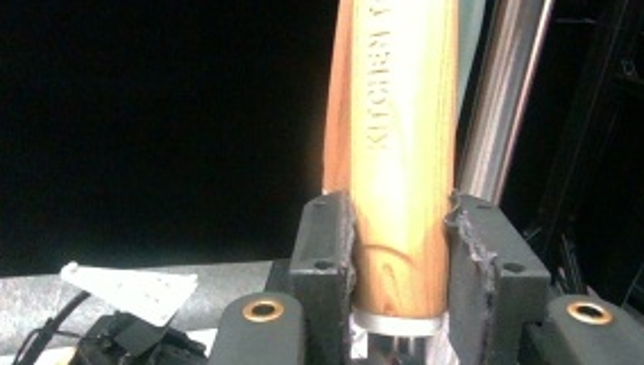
Question: closer to camera: point [51, 200] or point [411, 205]?
a: point [51, 200]
b: point [411, 205]
Answer: b

Question: closer to camera: point [248, 19] or point [475, 164]?
a: point [248, 19]
b: point [475, 164]
Answer: b

Question: closer to camera: point [397, 275] or point [590, 100]?
a: point [397, 275]
b: point [590, 100]
Answer: a

Question: From where this photo was taken, how far away is point [536, 35]?
a: 0.17 meters
b: 0.35 meters
c: 0.70 meters
d: 0.09 meters
Answer: a

Question: Say how far point [590, 100] is from point [51, 200].
a: 1.36 meters
b: 0.72 meters
Answer: a

